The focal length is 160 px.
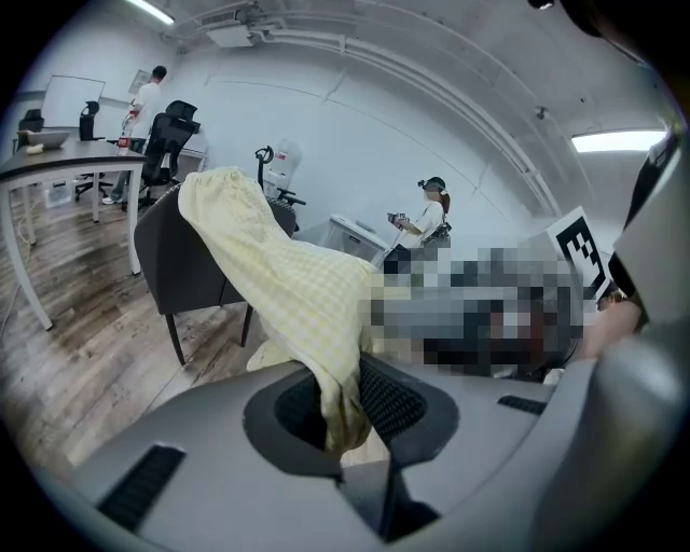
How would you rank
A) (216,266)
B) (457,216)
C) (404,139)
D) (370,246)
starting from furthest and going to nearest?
(457,216) > (404,139) > (370,246) > (216,266)

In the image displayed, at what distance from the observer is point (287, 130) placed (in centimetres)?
171.3

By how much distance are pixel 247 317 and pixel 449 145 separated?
2.907 meters

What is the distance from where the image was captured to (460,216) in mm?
1974

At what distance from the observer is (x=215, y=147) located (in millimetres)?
1751

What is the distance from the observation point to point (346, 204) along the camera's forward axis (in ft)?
6.703

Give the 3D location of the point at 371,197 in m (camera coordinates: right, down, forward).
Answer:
(0.345, -1.025, 1.995)

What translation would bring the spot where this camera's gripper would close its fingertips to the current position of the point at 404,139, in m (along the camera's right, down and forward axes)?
(0.773, -1.839, 1.578)

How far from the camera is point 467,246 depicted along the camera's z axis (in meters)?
2.114

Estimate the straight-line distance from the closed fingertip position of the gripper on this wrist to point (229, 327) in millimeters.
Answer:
1023

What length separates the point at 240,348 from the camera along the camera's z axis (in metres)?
0.754

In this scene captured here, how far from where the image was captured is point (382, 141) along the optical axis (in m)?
1.724

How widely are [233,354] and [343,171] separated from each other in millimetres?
2196

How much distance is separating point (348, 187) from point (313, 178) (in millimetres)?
488

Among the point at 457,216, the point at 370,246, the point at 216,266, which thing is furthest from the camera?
the point at 457,216

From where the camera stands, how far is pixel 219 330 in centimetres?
76.6

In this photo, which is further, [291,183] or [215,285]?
[291,183]

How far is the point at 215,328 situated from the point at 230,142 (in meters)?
2.718

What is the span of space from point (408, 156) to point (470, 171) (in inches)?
38.13

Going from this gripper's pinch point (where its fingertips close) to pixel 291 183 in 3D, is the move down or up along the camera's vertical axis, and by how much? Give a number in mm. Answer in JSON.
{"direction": "up", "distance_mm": 1308}

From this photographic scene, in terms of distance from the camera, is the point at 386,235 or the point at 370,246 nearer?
the point at 370,246

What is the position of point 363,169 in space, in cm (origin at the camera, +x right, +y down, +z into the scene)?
(24.3, -137.1, 187.4)

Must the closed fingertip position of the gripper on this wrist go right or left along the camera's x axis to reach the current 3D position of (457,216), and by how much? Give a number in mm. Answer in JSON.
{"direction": "right", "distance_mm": 1599}

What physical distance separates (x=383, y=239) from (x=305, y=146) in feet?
5.444

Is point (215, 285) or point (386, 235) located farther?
point (386, 235)

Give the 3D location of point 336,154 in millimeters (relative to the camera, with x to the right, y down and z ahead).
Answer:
(-104, -1574, 1822)

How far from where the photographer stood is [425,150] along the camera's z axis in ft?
5.625
